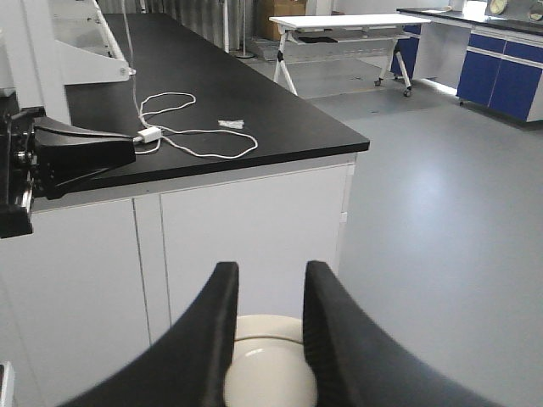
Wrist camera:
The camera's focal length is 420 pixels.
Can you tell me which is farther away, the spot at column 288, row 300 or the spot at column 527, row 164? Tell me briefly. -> The more distant is the spot at column 527, row 164.
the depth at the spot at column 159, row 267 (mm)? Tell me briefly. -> It's about 988 mm away.
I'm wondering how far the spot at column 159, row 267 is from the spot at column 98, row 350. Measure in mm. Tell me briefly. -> roughly 257 mm
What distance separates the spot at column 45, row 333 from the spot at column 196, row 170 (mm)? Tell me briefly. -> roughly 496 mm
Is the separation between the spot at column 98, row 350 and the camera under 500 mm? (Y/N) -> N.
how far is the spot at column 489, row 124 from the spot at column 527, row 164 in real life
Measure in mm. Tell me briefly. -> Somewhere around 815 mm.
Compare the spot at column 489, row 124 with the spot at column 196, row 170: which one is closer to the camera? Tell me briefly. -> The spot at column 196, row 170 is closer.
